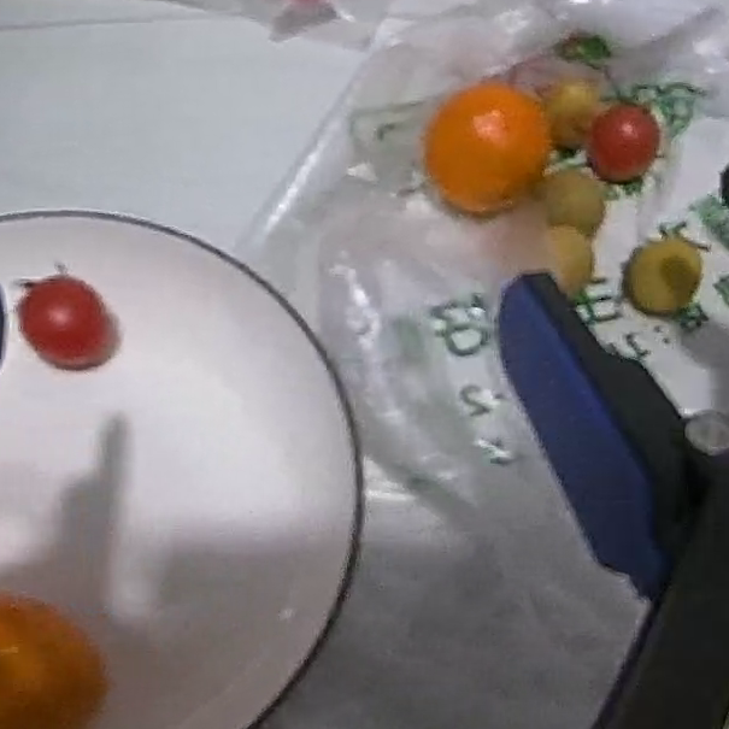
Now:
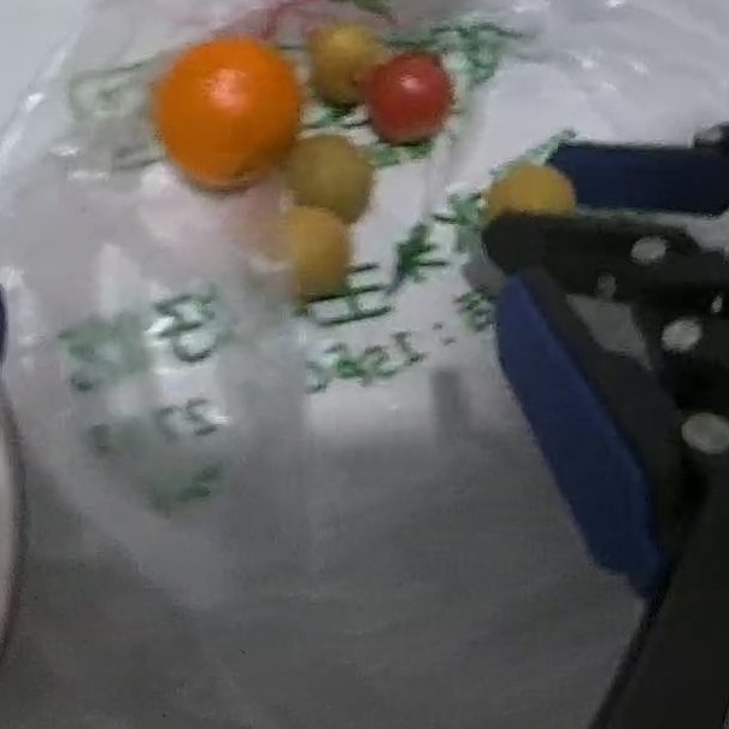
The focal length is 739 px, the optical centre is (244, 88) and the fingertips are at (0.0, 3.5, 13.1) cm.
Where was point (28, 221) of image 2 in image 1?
[322, 234]
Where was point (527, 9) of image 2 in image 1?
[715, 70]
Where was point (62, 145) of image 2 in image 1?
[356, 169]
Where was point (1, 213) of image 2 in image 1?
[300, 227]
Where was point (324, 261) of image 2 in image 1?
[576, 271]
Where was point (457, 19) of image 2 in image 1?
[656, 79]
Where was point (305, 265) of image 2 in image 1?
[565, 273]
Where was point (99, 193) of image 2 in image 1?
[386, 211]
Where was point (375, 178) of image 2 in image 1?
[605, 208]
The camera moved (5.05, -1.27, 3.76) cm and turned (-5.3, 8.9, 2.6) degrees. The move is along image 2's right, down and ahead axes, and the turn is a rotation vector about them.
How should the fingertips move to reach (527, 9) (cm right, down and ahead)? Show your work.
In image 1: (715, 70)
Lens distortion: too large to triangulate
Depth ≈ 25.3 cm
Right of the camera ≈ 10.3 cm
Down from the camera ≈ -2.9 cm
Offset = (right, down, depth) - fingertips = (10.3, -2.9, 25.3) - (0.0, 3.5, 13.1) = (10.3, -6.4, 12.2) cm
Is that point where the fingertips would close? no
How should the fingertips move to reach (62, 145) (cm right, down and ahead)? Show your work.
In image 1: (356, 169)
Lens distortion: small
Without the rotation = (356, 169) rotated by (5.3, -8.9, -2.6) degrees = (242, 97)
Disparity in x = 242 - 62 = 180 px
Pixels from centre = 242 - 244 = -2 px
Depth = (focal length × move right - pixels from centre × move ahead) / disparity = (739 × 5.05 - (-2) × 3.76) / 180 = (3731.95 - (-7.52)) / 180 = 3739.47 / 180 = 20.8 cm
Right of the camera = (x - centre x) × depth / focal length = (62 - 244) × 20.8 / 739 = -5.1 cm
Down from the camera = (y - centre y) × depth / focal length = (145 - 88) × 20.8 / 739 = 1.6 cm
Offset = (right, down, depth) - fingertips = (-5.1, 1.6, 20.8) - (0.0, 3.5, 13.1) = (-5.1, -1.9, 7.7) cm
Is that point where the fingertips would close? no
